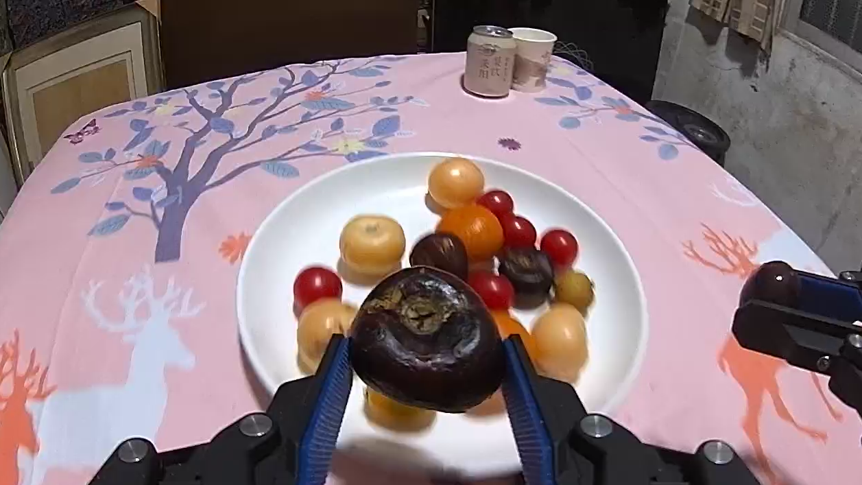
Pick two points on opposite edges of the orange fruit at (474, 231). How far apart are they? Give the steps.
True span ~ 4.2 cm
Edge pixels: (450, 208), (496, 252)
Apparent span = sqrt((496 - 450)**2 + (252 - 208)**2) = 64 px
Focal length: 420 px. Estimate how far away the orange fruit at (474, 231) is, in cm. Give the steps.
Distance from the camera = focal length * true span / apparent span = 420 * 4.2 / 64 = 27.6 cm
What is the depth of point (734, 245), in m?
0.342
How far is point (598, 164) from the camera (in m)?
0.435
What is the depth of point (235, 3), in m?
1.044
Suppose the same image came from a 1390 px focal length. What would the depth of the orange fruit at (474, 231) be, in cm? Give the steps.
Distance from the camera = focal length * true span / apparent span = 1390 * 4.2 / 64 = 91.2 cm
